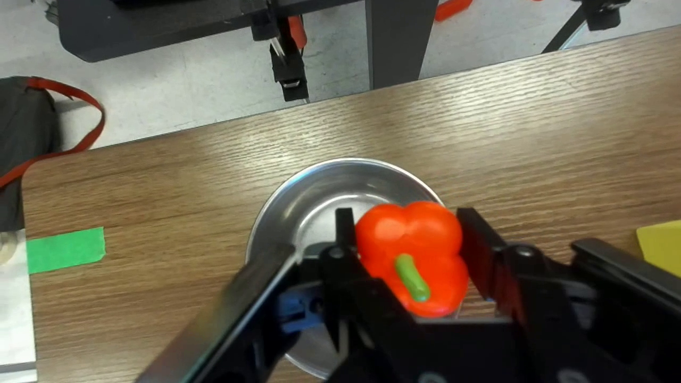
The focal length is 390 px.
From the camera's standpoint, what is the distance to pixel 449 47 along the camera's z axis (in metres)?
0.940

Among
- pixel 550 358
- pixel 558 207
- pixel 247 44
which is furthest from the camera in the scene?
pixel 247 44

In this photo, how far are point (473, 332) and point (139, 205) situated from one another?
0.262 metres

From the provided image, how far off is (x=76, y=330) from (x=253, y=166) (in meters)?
0.170

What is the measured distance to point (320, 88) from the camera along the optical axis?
97.7 centimetres

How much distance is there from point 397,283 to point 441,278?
17 mm

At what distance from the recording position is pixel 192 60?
1.021 meters

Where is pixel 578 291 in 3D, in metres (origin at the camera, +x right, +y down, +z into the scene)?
(0.069, 0.029, 0.115)

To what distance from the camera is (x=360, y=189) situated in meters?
0.252

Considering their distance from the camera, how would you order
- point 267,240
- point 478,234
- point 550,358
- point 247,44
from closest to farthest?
point 550,358 → point 478,234 → point 267,240 → point 247,44

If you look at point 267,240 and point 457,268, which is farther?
point 267,240

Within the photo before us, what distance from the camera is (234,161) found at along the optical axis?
11.07 inches

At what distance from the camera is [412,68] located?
25.90 inches

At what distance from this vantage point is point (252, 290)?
105 millimetres

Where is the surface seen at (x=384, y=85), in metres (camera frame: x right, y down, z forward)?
(0.078, -0.195, 0.706)

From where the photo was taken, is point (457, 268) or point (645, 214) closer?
point (457, 268)

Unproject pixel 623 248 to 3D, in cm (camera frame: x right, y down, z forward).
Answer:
(18.2, 3.6, 25.2)

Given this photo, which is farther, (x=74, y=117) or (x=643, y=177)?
(x=74, y=117)

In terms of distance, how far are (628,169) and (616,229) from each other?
0.040 m

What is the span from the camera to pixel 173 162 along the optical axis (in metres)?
0.284

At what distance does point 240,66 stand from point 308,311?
0.994m

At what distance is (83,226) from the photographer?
28.4cm

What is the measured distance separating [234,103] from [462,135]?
2.738ft
